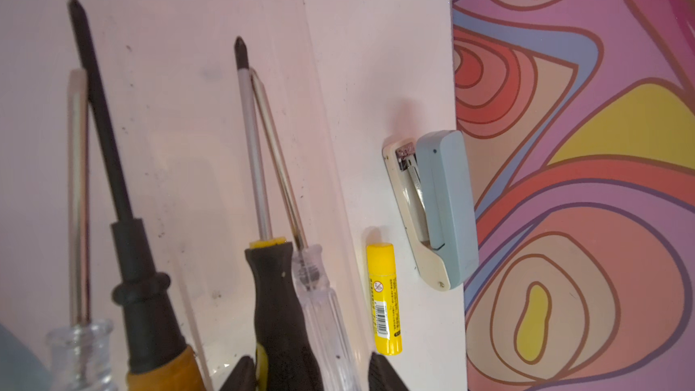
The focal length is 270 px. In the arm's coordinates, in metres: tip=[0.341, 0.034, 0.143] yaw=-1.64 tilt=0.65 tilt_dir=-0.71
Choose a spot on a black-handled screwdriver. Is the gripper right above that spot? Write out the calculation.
Black-handled screwdriver: pixel (287, 330)
Going straight down, the gripper lands at: (305, 371)
Error right in the picture ≈ -0.006 m
Error up in the picture ≈ 0.015 m
Picture right, in the arm's axes = (cos(yaw), sin(yaw)) = (cos(-1.64), sin(-1.64)) = (-0.069, -0.998)
Picture up, in the arm's axes = (-sin(yaw), cos(yaw)) = (0.998, -0.069)
Move = error right * picture right + error up * picture up = -0.006 * (-0.069, -0.998) + 0.015 * (0.998, -0.069) = (0.015, 0.005) m
Goal = tip + move = (0.341, 0.034) + (0.015, 0.005) = (0.356, 0.039) m
Distance to move = sqrt(0.015^2 + 0.005^2) = 0.016 m
Lined up (within 0.02 m)? 0.016 < 0.02, so yes
